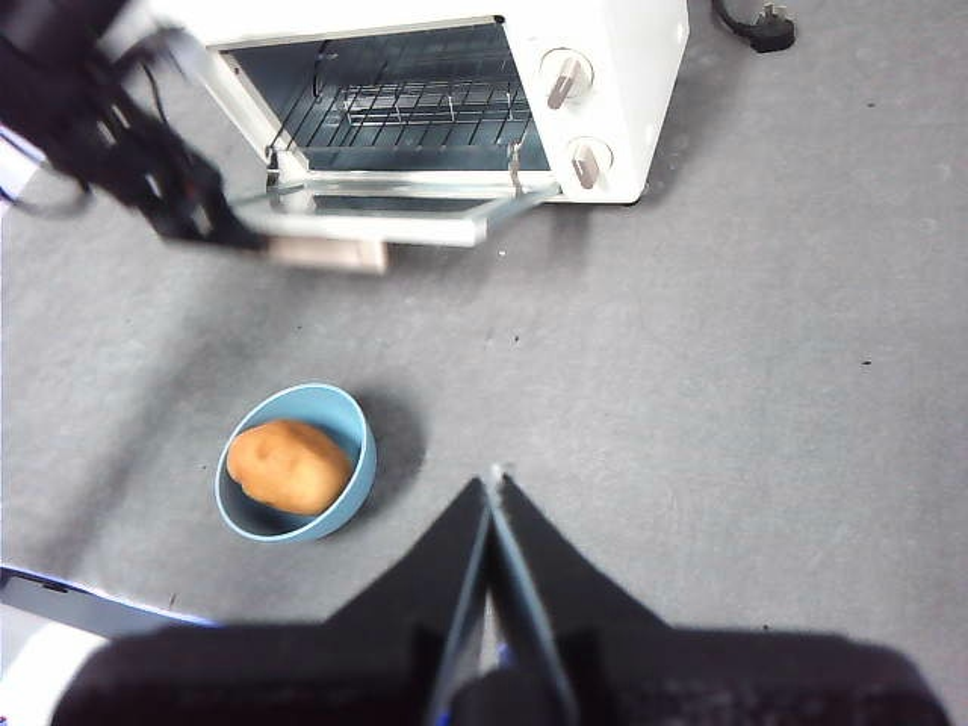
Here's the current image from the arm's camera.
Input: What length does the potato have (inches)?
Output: ~3.4 inches
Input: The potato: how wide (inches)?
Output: ~2.4 inches
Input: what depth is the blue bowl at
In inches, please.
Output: ~20.9 inches
